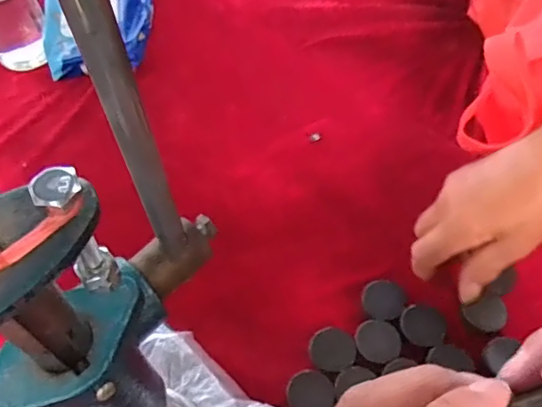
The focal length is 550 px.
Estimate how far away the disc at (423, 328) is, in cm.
41.7
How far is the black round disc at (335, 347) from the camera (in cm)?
41.3
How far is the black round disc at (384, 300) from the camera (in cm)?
43.3
